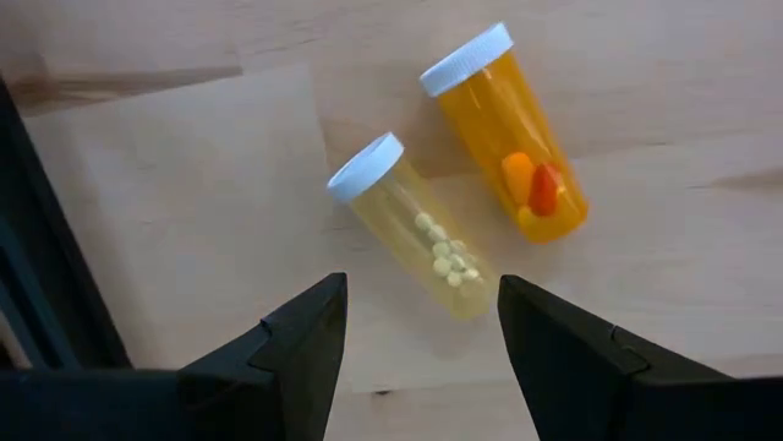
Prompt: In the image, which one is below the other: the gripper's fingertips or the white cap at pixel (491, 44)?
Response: the gripper's fingertips

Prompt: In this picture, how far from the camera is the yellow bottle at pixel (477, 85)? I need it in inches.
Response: 5 in

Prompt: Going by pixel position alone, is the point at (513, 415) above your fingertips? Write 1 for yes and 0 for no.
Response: 0

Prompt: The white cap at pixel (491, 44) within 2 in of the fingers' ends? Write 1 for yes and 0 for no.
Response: 0

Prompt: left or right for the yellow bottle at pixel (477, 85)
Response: right

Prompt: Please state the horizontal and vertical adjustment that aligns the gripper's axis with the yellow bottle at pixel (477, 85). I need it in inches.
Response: right 1 in and up 2 in

